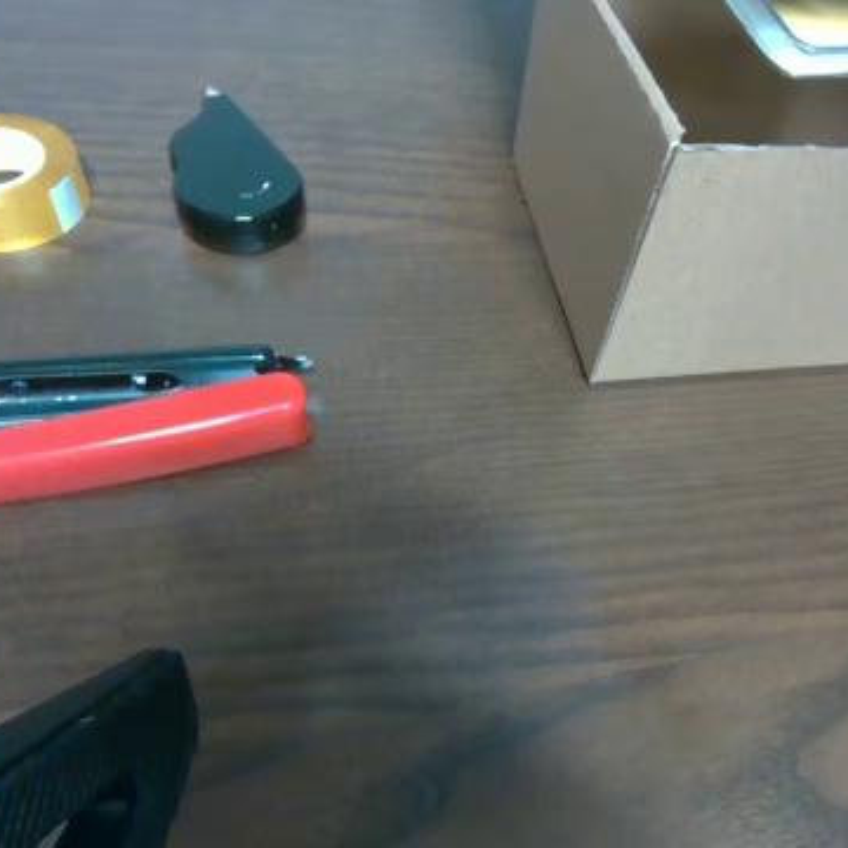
[request] Measured against the red stapler, does the box at [792, 222] sit left or right in the frame? Format: JSON
[reply] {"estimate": "right"}
[request] Would the fingertips undershoot the level of the red stapler were the gripper moved 20 centimetres forward along its axis? Format: JSON
[reply] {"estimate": false}
